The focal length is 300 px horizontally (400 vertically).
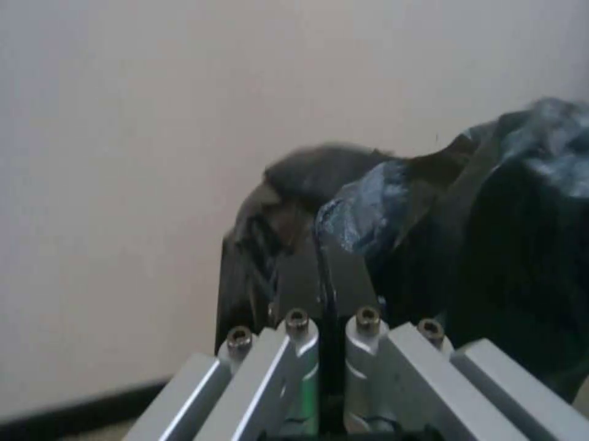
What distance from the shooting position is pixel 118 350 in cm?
50.9

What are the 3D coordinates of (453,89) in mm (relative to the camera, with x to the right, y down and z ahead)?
(277, -174, 510)

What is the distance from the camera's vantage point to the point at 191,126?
0.440 m

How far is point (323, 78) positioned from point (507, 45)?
1.090 ft

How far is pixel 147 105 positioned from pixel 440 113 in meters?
0.475

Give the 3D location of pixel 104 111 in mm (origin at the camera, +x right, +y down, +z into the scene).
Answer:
(-258, -115, 403)

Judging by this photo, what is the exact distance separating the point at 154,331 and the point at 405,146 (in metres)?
0.504

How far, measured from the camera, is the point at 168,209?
1.531 ft

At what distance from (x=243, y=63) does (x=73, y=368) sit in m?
0.464

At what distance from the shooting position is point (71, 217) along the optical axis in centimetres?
43.0

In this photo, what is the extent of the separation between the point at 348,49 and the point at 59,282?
51.5 cm

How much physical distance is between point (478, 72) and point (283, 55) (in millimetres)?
346

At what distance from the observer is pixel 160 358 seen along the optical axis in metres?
0.535

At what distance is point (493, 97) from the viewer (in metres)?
0.544

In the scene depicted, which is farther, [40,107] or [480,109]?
[480,109]

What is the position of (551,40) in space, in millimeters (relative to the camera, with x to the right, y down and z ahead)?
(469, -250, 533)

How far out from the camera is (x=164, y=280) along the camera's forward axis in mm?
495

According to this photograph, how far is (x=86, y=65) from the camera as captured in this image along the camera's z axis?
0.378m

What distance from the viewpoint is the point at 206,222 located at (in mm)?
478
